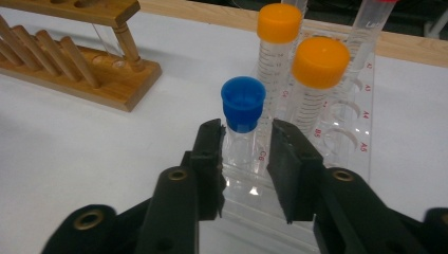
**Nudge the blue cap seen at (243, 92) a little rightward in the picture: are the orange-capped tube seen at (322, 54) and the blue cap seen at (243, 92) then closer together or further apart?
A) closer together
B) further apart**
A) closer together

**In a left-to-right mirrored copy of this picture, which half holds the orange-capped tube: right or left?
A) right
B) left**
B) left

